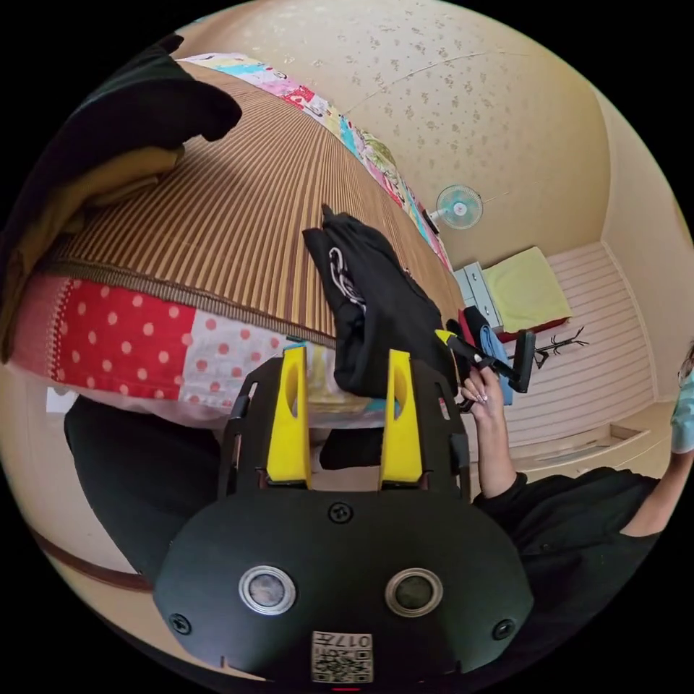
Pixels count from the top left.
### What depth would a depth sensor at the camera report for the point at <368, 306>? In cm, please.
Around 26.0 cm

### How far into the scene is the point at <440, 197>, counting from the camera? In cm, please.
Around 135.3 cm

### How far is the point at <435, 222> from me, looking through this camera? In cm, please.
Around 155.1 cm

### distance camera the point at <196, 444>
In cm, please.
Around 18.0 cm

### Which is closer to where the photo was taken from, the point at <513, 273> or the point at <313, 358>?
The point at <313, 358>

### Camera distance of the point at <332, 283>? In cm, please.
Around 26.5 cm

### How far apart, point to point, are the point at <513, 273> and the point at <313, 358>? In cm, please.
Around 304.3 cm

